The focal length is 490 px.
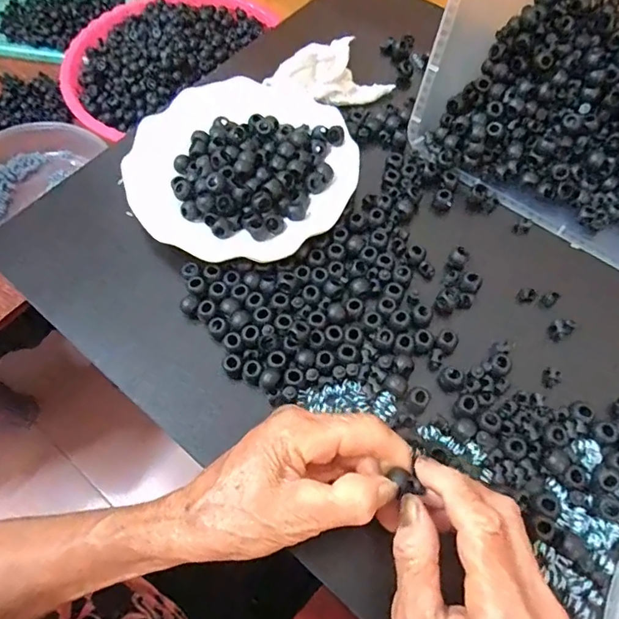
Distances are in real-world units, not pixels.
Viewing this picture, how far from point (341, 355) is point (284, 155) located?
168mm

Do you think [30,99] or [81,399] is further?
[81,399]

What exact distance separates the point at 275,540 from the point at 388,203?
26.4 centimetres

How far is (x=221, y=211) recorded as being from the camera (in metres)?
0.37

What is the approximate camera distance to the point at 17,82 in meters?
0.78

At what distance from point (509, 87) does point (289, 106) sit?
183 mm

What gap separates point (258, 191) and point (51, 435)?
108.3cm

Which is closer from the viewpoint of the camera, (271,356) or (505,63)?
(271,356)

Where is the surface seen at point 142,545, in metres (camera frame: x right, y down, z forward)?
(-0.085, 0.121, 0.251)

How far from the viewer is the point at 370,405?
1.054 feet

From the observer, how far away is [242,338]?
0.34m

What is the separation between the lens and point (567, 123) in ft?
1.29

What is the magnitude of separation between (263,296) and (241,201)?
0.08 m

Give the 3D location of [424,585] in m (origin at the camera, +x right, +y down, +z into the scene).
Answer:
(0.053, 0.127, 0.226)

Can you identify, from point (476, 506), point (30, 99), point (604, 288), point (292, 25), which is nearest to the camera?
point (476, 506)

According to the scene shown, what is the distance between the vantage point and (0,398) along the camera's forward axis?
1101mm

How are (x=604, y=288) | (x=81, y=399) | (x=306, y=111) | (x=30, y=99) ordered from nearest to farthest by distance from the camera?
(x=604, y=288), (x=306, y=111), (x=30, y=99), (x=81, y=399)

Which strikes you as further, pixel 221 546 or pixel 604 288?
pixel 604 288

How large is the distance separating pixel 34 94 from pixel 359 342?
0.72 meters

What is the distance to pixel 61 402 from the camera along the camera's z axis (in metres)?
1.19

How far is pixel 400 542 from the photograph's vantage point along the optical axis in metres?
0.23

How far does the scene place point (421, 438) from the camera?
310mm

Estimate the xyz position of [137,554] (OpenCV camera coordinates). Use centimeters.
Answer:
(-8.9, 12.7, 25.4)
